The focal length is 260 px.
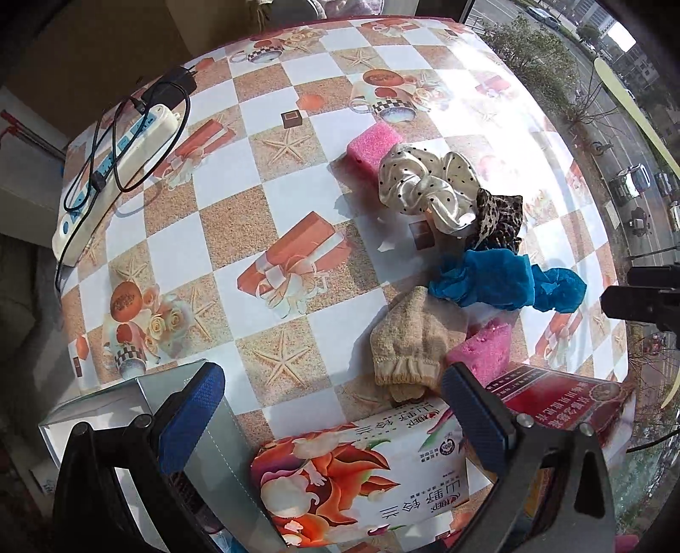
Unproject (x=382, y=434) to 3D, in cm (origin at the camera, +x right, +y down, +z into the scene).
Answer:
(3.3, 10.0, 15.8)

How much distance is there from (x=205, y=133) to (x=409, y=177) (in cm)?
22.1

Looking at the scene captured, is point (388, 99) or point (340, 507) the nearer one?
point (340, 507)

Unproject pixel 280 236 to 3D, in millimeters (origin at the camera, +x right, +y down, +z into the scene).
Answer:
(-45, -46, 216)

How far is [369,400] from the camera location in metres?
0.205

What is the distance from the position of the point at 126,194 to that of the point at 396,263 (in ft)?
1.008

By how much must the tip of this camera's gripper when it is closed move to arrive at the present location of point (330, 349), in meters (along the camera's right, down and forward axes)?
(-0.002, 0.013, 0.078)

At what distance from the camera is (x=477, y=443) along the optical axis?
0.071 metres

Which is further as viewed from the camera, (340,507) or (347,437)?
(347,437)

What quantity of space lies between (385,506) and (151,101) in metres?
0.464

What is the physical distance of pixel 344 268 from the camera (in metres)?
0.215

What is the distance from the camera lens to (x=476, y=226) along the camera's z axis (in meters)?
0.165

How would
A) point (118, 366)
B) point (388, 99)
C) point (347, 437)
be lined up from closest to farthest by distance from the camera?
1. point (347, 437)
2. point (118, 366)
3. point (388, 99)

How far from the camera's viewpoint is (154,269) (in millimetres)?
211

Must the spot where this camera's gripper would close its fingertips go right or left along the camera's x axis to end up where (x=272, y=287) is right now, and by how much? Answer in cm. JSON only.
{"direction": "left", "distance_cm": 5.0}

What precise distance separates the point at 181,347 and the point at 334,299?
0.481ft

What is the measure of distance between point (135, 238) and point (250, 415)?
0.210 meters

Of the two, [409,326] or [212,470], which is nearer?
[212,470]

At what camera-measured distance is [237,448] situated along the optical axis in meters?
0.171

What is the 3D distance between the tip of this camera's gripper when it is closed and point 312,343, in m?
0.080

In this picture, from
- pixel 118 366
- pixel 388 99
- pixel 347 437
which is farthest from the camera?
pixel 388 99

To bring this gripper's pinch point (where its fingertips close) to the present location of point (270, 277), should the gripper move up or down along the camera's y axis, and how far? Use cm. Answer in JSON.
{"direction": "up", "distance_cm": 4.5}

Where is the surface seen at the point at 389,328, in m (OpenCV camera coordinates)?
(0.041, 0.028, 0.190)

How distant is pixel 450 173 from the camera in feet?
0.575

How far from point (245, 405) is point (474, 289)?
211 millimetres

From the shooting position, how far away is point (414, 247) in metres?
0.218

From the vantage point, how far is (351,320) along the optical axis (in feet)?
0.692
